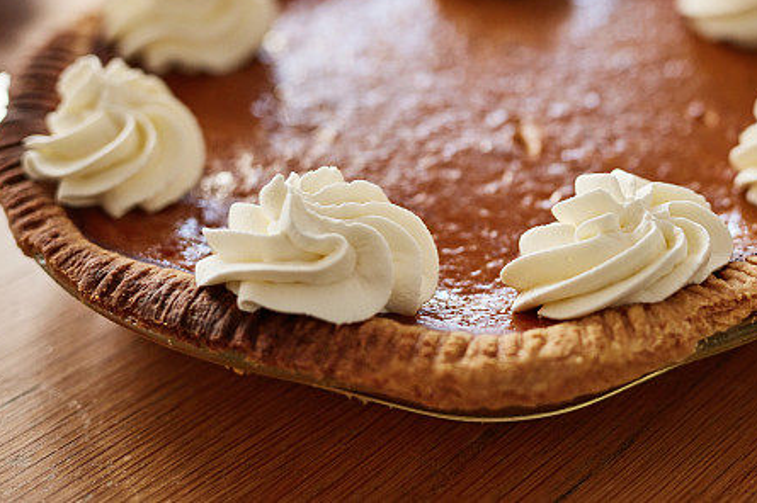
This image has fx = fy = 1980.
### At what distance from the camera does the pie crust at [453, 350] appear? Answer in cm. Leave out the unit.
45.2

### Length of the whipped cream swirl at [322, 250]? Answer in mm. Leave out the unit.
54

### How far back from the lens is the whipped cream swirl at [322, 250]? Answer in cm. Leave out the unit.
45.9

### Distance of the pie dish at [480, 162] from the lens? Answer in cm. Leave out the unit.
53.4

